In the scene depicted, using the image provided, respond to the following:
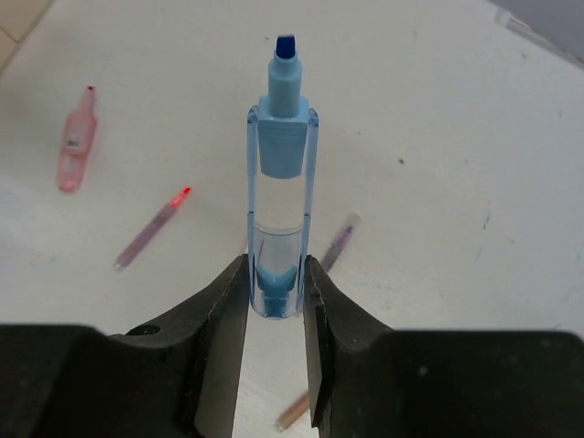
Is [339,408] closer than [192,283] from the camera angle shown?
Yes

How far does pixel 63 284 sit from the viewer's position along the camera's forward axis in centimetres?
35.3

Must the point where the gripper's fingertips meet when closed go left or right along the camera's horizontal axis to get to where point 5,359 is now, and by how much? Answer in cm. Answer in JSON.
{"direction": "left", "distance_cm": 2.0}

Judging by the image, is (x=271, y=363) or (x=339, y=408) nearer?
(x=339, y=408)

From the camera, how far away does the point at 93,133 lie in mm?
378

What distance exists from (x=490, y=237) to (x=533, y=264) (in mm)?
53

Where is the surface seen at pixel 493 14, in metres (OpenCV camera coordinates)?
(0.246, -0.257, 0.432)

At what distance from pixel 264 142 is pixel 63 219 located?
32.6 cm

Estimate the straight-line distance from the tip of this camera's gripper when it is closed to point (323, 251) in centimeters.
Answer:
22.3

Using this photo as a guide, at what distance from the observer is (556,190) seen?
1.283 ft

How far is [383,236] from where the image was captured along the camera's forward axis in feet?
1.228

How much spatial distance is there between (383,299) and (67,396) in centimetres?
35.4

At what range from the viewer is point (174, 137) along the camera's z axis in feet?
1.258

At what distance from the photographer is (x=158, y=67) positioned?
1.300 feet

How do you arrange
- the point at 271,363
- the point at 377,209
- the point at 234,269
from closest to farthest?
the point at 234,269
the point at 271,363
the point at 377,209

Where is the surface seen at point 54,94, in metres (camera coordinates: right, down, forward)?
(-0.260, -0.142, 0.386)

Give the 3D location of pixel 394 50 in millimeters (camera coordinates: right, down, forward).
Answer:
(119, -202, 413)

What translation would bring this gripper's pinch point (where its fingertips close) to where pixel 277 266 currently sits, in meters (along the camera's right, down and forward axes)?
(0.001, 0.000, -0.012)

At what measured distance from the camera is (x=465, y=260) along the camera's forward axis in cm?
37.3

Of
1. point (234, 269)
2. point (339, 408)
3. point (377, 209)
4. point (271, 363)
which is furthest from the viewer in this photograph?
point (377, 209)

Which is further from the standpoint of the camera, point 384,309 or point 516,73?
point 516,73

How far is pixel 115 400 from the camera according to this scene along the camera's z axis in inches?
1.64

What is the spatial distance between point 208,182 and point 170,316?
30.5 cm

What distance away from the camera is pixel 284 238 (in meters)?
0.136

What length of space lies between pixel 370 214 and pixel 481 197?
12.5 centimetres

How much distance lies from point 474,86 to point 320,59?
0.180 meters

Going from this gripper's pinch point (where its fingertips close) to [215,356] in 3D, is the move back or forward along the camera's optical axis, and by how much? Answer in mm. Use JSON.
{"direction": "back", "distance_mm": 71}
